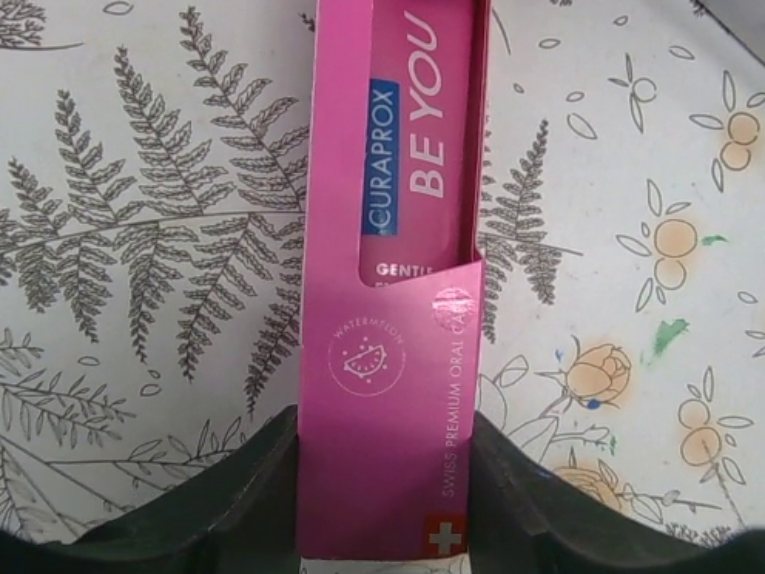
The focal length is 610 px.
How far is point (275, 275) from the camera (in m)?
0.16
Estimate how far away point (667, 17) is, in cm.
16.4
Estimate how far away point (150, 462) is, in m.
0.16
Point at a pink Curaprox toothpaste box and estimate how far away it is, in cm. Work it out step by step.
Pixel: (392, 292)
Edges: (305, 263), (482, 269)
Apparent span = sqrt((482 - 305)**2 + (269 - 263)**2) = 177 px
Real span ~ 3.7 cm
Depth = focal length * real span / apparent span = 610 * 3.7 / 177 = 12.8 cm
